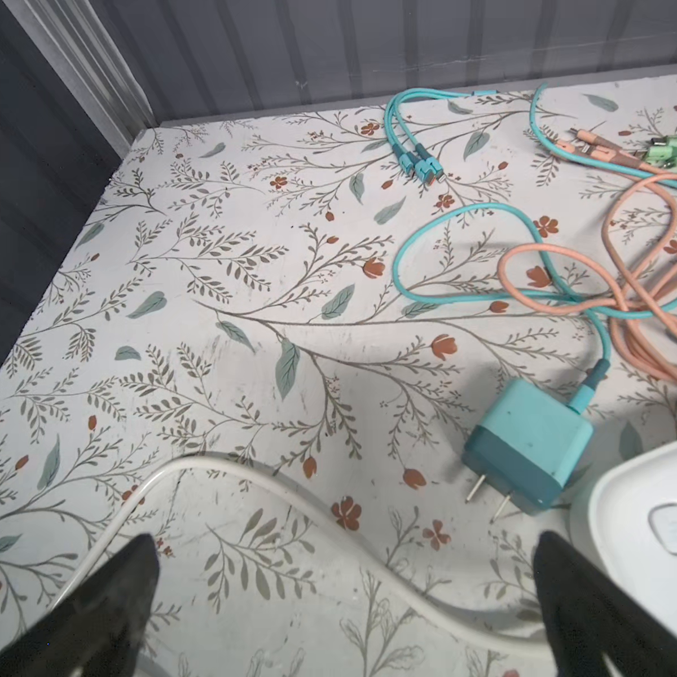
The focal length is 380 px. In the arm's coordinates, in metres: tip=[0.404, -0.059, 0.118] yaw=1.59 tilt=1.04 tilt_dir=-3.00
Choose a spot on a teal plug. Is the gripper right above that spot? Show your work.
Teal plug: pixel (526, 445)
Where the gripper would land: (383, 574)
Gap right in the picture ≈ 0.069 m
Gap up in the picture ≈ 0.044 m
Picture right, in the arm's axes = (cos(yaw), sin(yaw)) = (cos(1.59), sin(1.59)) = (-0.019, 1.000)
Picture up, in the arm's axes = (-sin(yaw), cos(yaw)) = (-1.000, -0.019)
Move = gap right * picture right + gap up * picture up = 0.069 * (-0.019, 1.000) + 0.044 * (-1.000, -0.019) = (-0.045, 0.068) m
Goal = tip + move = (0.404, -0.059) + (-0.045, 0.068) = (0.359, 0.009) m
Length of the move = sqrt((-0.045)^2 + 0.068^2) = 0.082 m
Lined up (within 0.02 m)? 0.082 >= 0.02, so no
